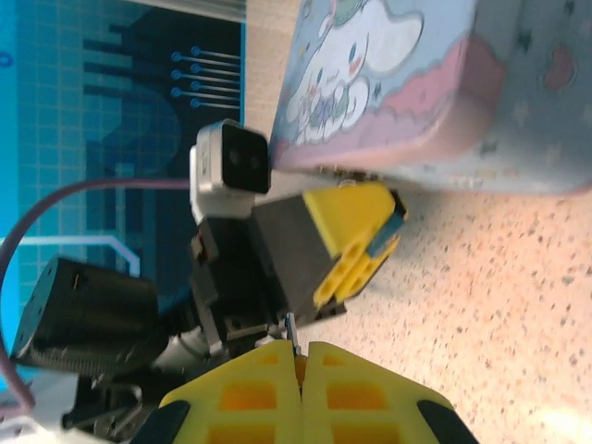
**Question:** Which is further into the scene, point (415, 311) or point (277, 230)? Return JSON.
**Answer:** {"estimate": "point (415, 311)"}

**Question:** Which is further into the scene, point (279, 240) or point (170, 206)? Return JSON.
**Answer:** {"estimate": "point (170, 206)"}

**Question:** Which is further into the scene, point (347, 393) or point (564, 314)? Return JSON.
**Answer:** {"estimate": "point (564, 314)"}

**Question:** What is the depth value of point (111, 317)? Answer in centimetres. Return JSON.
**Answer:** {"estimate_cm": 20.4}

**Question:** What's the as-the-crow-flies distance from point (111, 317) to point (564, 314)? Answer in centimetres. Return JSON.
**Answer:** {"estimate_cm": 22.8}

